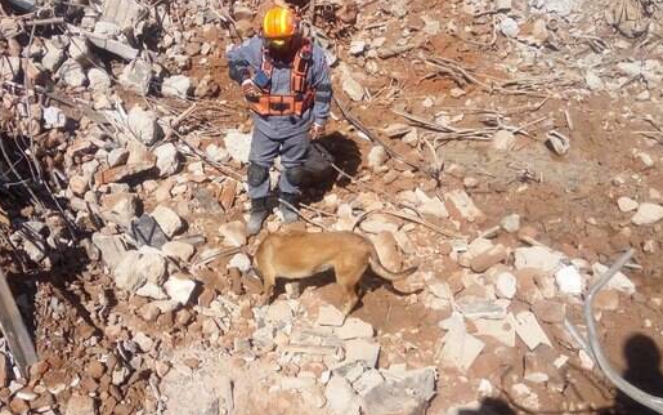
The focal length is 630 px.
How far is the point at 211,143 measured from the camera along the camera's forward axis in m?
6.26

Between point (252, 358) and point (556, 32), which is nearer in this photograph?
point (252, 358)

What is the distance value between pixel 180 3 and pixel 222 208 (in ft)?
9.04

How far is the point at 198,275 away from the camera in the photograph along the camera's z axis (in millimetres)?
5169

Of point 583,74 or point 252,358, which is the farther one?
point 583,74

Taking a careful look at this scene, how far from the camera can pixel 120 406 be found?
413 cm

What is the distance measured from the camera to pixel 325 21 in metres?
7.83

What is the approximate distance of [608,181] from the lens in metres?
6.42

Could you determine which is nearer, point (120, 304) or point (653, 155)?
point (120, 304)

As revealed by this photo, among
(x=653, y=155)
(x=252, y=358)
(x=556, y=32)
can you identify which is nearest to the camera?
(x=252, y=358)

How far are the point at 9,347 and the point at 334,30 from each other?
535 centimetres

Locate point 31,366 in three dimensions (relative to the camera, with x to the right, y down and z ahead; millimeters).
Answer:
(-1958, 1038, 4063)

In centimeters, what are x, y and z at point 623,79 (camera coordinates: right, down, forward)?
(346, -152, 757)

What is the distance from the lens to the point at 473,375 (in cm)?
469

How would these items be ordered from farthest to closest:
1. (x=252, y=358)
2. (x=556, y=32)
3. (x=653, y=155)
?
(x=556, y=32) > (x=653, y=155) > (x=252, y=358)

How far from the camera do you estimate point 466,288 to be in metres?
5.33

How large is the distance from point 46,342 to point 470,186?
4044 mm

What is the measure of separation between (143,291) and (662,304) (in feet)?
13.7

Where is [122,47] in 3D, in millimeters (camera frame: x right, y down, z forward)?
(-2134, -1639, 6350)

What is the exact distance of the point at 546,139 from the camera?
6822mm

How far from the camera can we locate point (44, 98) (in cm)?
571

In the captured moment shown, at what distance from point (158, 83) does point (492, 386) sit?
437 centimetres

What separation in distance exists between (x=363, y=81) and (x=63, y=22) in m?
3.32
